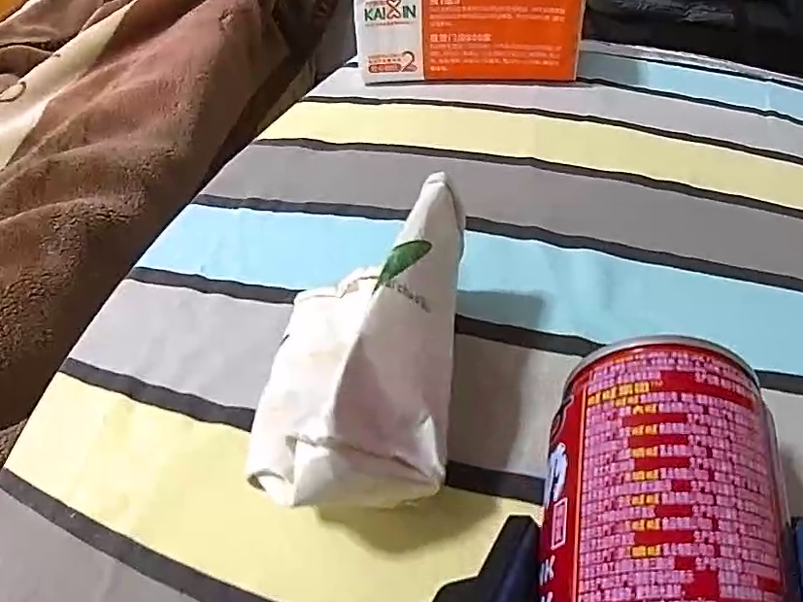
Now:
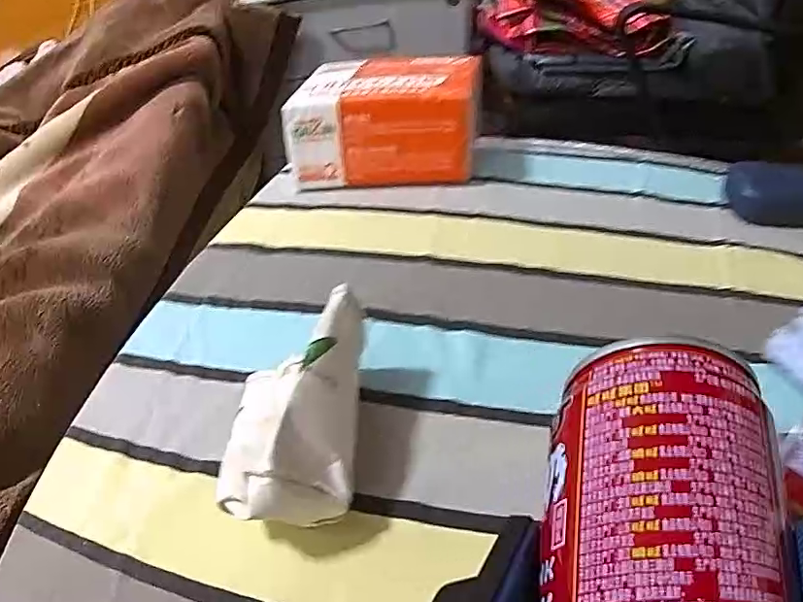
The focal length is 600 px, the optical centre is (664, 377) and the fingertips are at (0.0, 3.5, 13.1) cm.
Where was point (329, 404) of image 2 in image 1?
[417, 336]
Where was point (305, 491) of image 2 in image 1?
[378, 465]
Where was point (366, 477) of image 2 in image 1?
[463, 441]
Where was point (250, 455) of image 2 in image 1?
[298, 408]
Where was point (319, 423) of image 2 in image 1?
[403, 363]
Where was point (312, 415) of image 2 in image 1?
[393, 351]
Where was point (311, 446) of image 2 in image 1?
[390, 397]
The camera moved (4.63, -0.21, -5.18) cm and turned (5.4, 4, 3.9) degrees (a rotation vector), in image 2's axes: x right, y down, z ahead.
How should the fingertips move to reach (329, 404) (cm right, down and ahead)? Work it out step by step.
Same point in image 1: (417, 336)
Lens distortion: too large to triangulate
Depth by eye ≈ 17.6 cm
Right of the camera ≈ -11.1 cm
Down from the camera ≈ 0.9 cm
Offset = (right, down, depth) - fingertips = (-11.1, 0.9, 17.6) - (0.0, 3.5, 13.1) = (-11.1, -2.6, 4.5) cm
Between the fingers? no
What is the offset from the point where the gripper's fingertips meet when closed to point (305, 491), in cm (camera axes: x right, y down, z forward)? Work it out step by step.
Same point in image 1: (378, 465)
Lens distortion: too large to triangulate
Depth by eye ≈ 16.0 cm
Right of the camera ≈ -11.2 cm
Down from the camera ≈ 3.6 cm
Offset = (right, down, depth) - fingertips = (-11.2, 3.6, 16.0) - (0.0, 3.5, 13.1) = (-11.2, 0.1, 2.9) cm
Between the fingers? no
